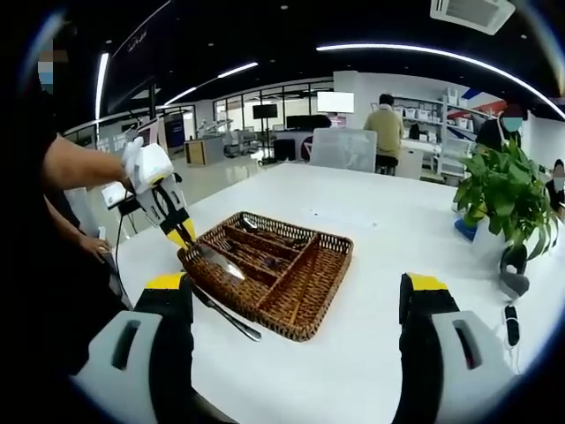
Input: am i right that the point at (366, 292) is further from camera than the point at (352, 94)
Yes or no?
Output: no
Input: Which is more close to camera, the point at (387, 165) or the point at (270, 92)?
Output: the point at (387, 165)
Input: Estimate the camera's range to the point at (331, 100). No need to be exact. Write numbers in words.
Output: two hundred eighty-seven centimetres
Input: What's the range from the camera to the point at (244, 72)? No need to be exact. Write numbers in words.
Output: four hundred sixty-seven centimetres
